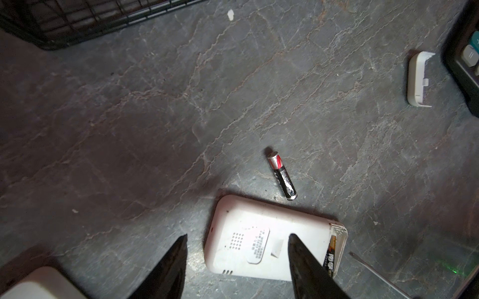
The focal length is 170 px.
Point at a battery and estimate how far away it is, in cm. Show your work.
Pixel: (273, 158)
Edges: (271, 153), (293, 199)
Apparent size = √((293 − 271)² + (199 − 153)²) = 51 px
Real size ≈ 4.4 cm
Distance from the camera = focal length × real size / apparent size = 170 × 4.4 / 51 = 14.7 cm
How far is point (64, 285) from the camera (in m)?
0.103
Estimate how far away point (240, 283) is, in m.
0.149
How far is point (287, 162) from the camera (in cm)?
15.4
